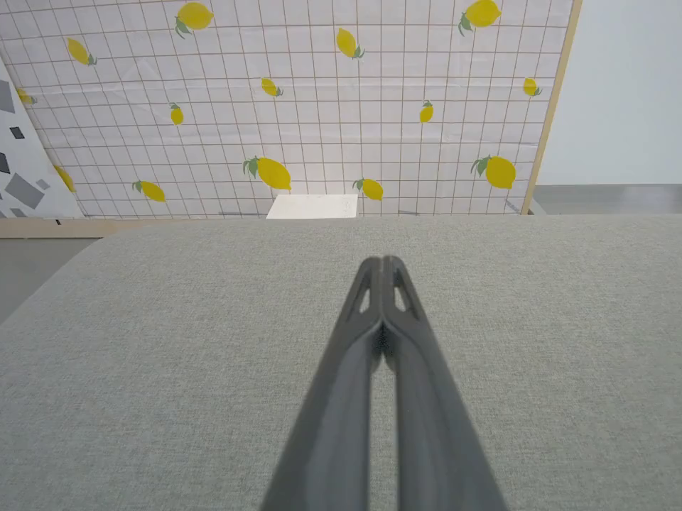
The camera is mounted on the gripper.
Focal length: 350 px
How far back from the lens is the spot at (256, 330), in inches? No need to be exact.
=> Roughly 11 in.
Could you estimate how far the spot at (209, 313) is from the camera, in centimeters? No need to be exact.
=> Roughly 30 cm.
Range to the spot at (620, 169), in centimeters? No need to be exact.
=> Roughly 101 cm.
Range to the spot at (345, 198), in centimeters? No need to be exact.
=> Roughly 93 cm.
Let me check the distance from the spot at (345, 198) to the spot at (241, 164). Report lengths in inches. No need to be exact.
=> Roughly 11 in.
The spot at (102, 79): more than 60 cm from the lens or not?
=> Yes.
